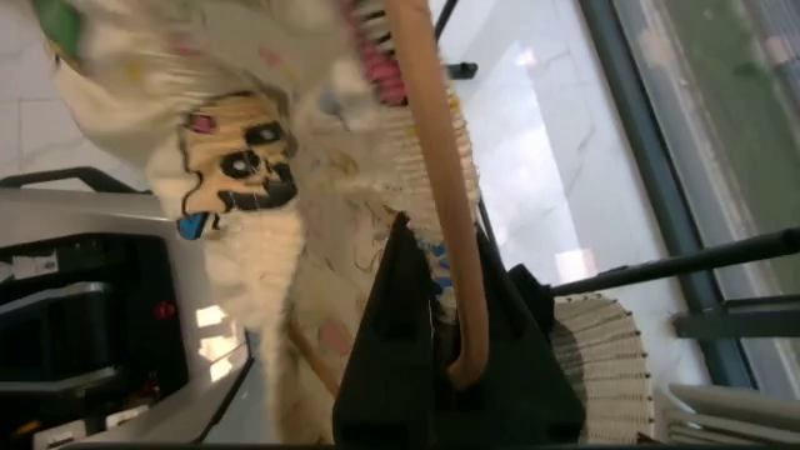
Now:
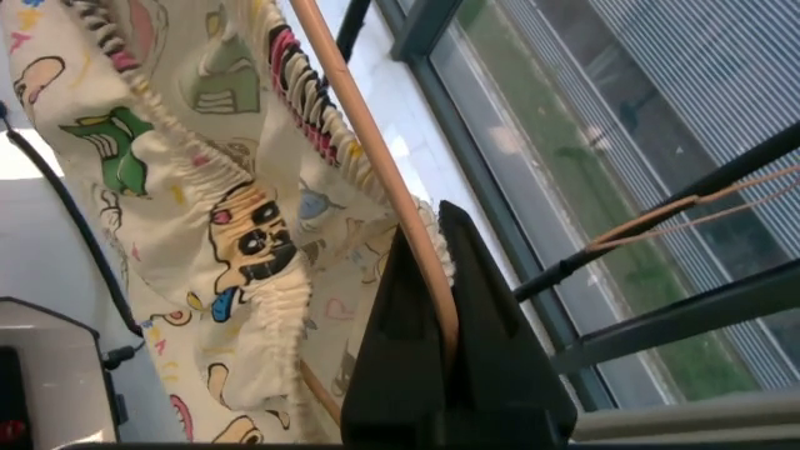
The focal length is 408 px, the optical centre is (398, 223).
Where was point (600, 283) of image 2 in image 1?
hidden
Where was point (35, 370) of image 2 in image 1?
[178, 261]
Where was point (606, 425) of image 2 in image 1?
[743, 407]
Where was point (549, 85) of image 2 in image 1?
out of view
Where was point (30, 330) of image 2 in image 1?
[173, 224]
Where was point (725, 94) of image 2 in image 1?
out of view
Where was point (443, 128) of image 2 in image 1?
[592, 33]
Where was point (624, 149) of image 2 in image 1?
out of view
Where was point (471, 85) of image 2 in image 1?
out of view
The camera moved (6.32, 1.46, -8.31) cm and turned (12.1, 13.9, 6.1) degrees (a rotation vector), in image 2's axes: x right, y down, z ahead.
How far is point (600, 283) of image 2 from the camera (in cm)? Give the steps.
Same point in image 1: hidden, so can't triangulate
Estimated depth ~ 134.9 cm
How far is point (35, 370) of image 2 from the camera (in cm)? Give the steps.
Same point in image 1: (178, 261)
Lens distortion: too large to triangulate
Estimated depth ~ 66.3 cm
